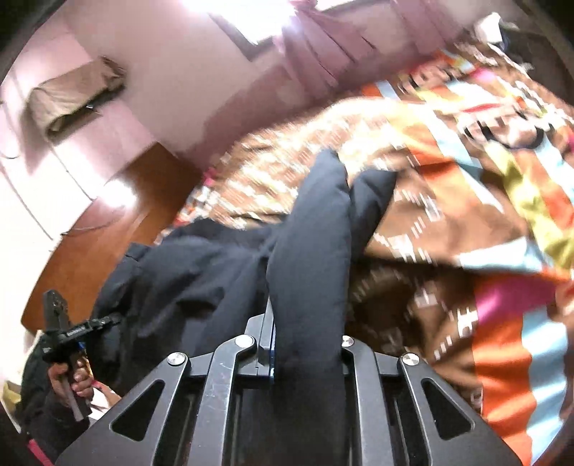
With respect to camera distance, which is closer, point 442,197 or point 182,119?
point 442,197

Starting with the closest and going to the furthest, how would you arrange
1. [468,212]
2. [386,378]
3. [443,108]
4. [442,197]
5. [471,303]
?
1. [386,378]
2. [471,303]
3. [468,212]
4. [442,197]
5. [443,108]

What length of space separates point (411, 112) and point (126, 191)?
141.2cm

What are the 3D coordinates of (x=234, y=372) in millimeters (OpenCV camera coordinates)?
(-18, 44, 64)

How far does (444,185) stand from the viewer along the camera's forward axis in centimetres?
24.3

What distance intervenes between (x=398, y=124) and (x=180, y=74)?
1.399m

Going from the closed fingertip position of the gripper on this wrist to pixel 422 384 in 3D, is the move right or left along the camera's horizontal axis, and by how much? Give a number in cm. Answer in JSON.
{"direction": "right", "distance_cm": 4.5}

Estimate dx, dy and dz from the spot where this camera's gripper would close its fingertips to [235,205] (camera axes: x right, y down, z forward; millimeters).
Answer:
(-151, -140, 483)

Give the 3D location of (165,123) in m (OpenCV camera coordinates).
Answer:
(-0.896, -0.871, 1.267)

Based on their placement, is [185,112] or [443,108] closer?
[443,108]

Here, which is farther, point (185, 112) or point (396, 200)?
point (185, 112)

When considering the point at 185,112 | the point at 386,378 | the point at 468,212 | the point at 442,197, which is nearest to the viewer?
the point at 386,378

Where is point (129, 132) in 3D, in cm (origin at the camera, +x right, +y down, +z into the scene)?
(-115.5, -80.3, 115.1)

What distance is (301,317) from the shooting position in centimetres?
9.3

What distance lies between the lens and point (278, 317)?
0.097m

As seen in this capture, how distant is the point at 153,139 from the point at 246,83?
0.853m

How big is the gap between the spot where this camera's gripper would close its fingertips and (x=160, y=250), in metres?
0.160

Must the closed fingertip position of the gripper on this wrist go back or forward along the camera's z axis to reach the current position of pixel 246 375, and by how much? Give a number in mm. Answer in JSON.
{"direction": "back", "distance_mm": 62}

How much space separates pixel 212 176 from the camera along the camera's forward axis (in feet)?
3.592

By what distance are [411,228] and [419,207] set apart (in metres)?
0.036

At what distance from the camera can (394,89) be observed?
0.693 meters

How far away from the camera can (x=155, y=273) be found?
7.10 inches

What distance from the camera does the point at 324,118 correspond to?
22.71 inches

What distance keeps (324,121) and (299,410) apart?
0.661m

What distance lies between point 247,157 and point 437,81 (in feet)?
3.041

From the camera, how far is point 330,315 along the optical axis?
90 millimetres

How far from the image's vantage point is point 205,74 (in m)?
1.000
